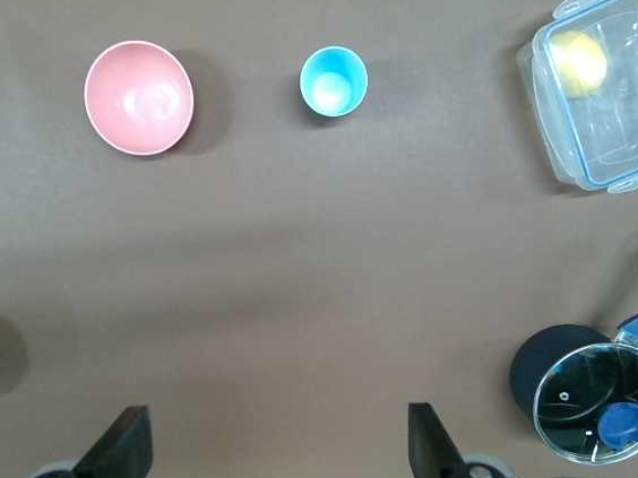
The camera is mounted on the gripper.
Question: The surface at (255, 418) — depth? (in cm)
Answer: 66 centimeters.

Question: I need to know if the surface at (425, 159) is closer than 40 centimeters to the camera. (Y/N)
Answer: N

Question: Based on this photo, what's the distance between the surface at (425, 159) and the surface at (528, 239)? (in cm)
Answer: It comes to 18 centimeters.

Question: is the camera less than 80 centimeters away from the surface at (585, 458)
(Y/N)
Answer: Y

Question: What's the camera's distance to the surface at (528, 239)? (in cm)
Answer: Close to 61 centimeters.

